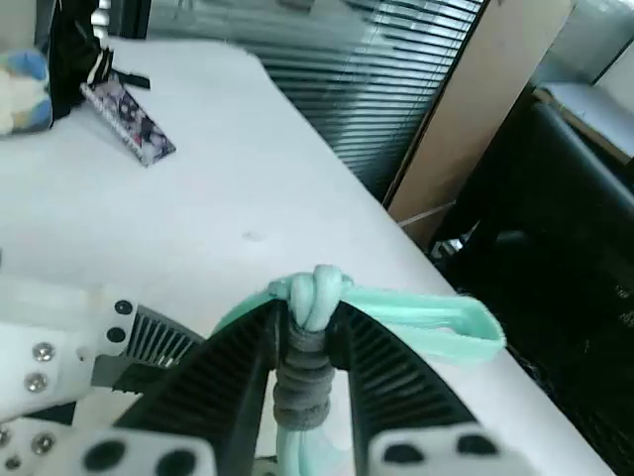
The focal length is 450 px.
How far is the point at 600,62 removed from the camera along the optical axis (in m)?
1.428

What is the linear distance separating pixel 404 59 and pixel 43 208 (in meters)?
0.782

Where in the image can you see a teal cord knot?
(317,287)

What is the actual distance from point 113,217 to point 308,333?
1.102ft

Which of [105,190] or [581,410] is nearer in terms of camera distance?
[105,190]

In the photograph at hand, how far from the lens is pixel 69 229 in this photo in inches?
15.01

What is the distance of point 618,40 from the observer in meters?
1.386

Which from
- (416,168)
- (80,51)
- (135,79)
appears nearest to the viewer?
(80,51)

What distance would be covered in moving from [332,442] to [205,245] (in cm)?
21.1

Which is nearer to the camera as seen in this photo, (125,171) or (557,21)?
(125,171)

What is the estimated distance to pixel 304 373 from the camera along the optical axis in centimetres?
13.6

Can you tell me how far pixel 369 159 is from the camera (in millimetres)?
1140

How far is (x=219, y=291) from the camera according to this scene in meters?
0.403

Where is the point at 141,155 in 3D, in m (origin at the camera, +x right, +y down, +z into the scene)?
(-0.190, -0.085, 0.459)

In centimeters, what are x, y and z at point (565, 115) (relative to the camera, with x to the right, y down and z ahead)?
(67.2, -34.5, 126.2)

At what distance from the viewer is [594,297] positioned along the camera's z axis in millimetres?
499

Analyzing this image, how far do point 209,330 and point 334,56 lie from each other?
0.639m

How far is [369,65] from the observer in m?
0.912
